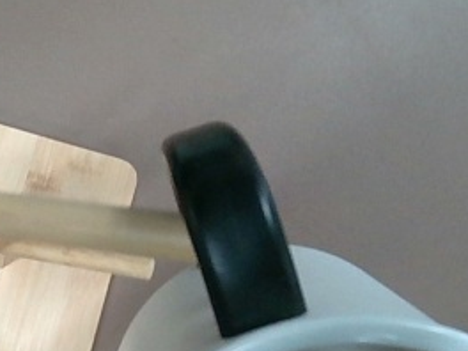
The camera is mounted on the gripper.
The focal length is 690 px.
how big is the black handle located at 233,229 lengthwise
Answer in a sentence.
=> Measured along its longest side, the black handle located at 233,229 is about 3.9 centimetres.
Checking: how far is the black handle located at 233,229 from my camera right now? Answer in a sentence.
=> Seen from the camera, the black handle located at 233,229 lies at a depth of 11.9 centimetres.
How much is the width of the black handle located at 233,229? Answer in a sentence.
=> The width of the black handle located at 233,229 is 1.5 centimetres.
